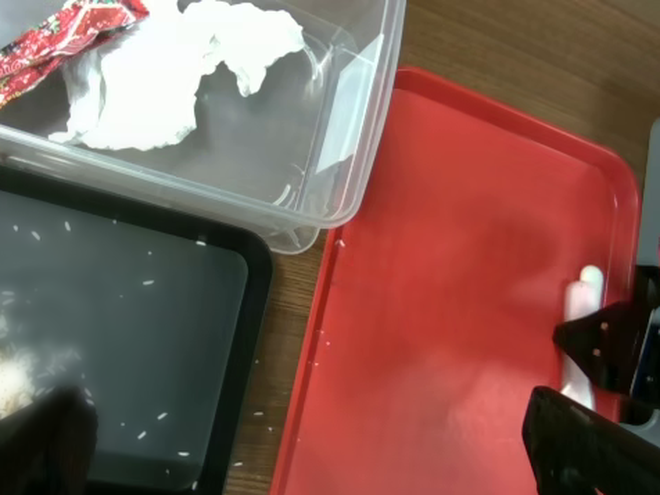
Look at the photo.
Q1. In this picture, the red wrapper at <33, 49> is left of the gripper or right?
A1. left

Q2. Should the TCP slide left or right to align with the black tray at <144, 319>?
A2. left

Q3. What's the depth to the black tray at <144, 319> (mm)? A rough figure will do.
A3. 300 mm

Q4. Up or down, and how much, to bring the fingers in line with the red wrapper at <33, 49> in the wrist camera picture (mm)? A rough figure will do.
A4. 63 mm up

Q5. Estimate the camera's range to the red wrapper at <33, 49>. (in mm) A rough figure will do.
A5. 276 mm

